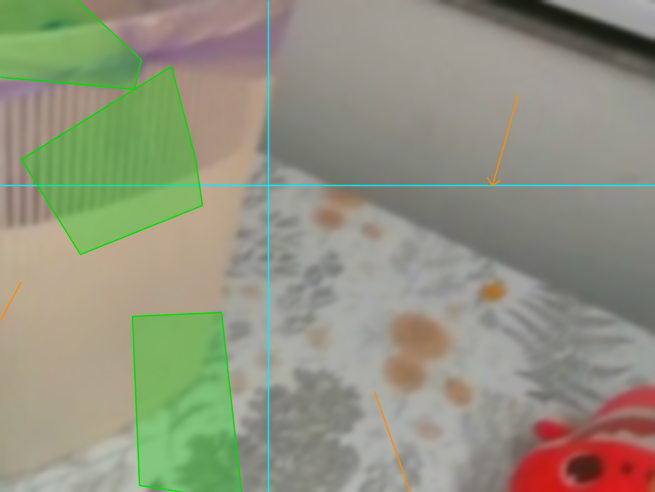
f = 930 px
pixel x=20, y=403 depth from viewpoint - 0.508 metres
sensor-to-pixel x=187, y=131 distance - 0.451 metres
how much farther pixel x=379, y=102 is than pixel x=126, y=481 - 0.367 metres
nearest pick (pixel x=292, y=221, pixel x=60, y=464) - Pixel x=60, y=464
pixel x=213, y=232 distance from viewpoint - 0.545 metres
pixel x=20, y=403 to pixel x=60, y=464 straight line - 0.071 metres
